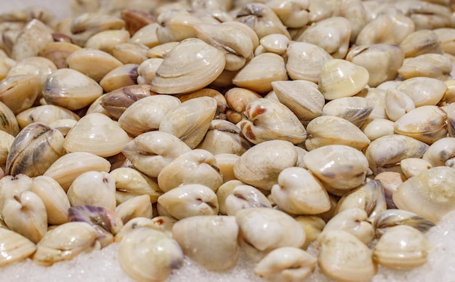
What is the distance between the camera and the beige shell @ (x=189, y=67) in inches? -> 16.6
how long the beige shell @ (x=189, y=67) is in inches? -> 1.7
